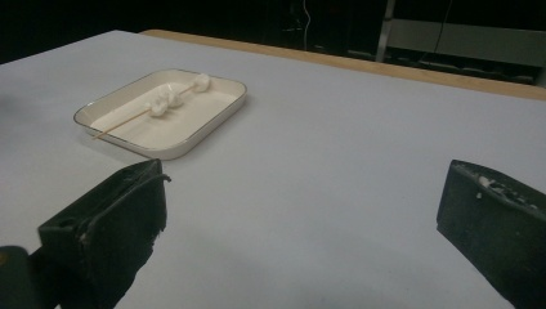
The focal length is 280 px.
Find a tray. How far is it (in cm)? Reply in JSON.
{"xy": [193, 138], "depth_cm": 26.0}
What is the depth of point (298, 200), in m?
0.217
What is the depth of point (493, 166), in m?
0.238
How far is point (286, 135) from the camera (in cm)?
28.4
